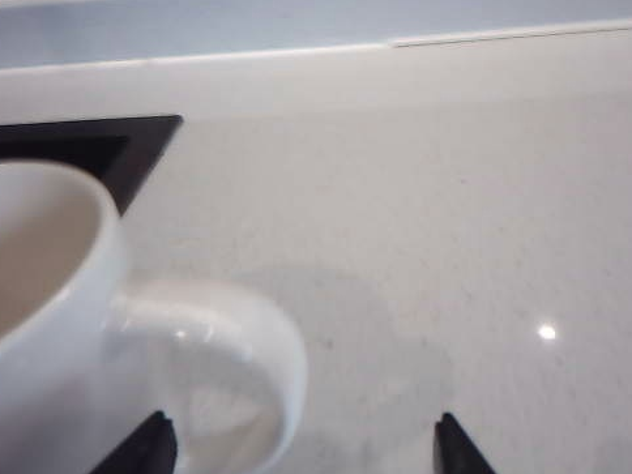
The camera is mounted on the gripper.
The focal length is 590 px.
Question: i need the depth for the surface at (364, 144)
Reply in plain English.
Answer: Depth: 336 mm.

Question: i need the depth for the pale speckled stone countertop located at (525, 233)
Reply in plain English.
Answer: About 256 mm from the camera.

